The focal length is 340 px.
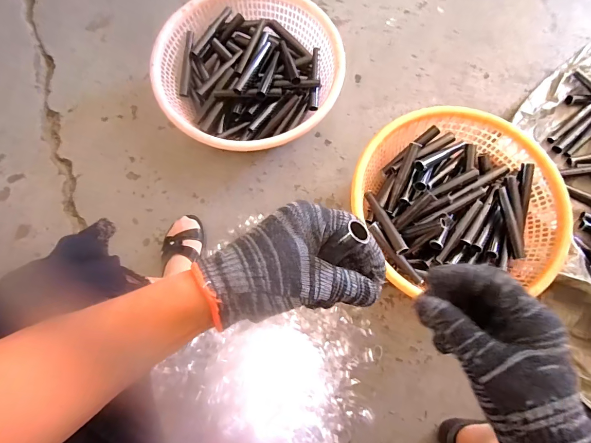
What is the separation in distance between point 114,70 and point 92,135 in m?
0.169

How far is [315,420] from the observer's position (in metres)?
0.521

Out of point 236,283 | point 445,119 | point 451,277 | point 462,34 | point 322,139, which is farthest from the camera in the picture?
point 462,34

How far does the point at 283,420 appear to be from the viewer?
1.633 feet

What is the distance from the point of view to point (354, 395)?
0.663 meters

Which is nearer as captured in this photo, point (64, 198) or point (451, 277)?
point (451, 277)

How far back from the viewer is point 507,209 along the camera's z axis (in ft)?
2.261

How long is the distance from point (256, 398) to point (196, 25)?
777mm

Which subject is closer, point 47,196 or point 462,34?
point 47,196

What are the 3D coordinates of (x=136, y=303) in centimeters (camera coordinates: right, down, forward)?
(-10.3, 5.3, 22.3)

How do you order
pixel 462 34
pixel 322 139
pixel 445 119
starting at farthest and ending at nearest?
1. pixel 462 34
2. pixel 322 139
3. pixel 445 119

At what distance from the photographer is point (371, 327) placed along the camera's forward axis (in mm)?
702

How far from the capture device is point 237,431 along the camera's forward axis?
48.1cm

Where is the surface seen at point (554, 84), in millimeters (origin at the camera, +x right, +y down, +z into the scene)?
(628, -332, 835)

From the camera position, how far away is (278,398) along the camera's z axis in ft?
1.732

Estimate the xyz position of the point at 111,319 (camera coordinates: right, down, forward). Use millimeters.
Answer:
(-119, 63, 222)

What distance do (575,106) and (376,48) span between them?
501 mm

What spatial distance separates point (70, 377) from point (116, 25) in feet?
3.092

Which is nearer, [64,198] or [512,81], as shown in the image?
[64,198]

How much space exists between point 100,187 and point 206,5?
0.476m

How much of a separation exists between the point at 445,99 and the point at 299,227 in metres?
0.775

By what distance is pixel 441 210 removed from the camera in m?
0.688

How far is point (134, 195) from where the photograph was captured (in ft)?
2.572
